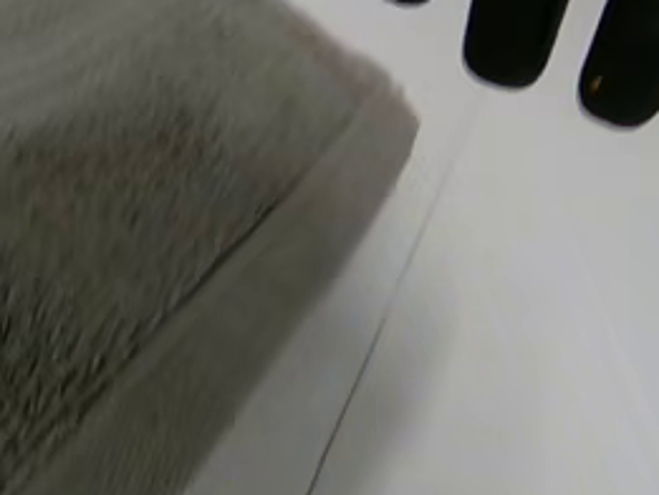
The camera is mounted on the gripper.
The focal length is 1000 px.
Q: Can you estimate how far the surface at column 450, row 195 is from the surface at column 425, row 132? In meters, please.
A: 0.026
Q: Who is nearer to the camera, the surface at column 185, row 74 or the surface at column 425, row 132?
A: surface at column 185, row 74
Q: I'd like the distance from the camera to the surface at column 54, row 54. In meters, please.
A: 0.237
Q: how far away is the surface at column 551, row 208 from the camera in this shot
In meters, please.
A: 0.328
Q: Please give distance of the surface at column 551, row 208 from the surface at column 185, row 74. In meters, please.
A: 0.131
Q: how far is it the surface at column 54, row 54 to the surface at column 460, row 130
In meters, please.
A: 0.141
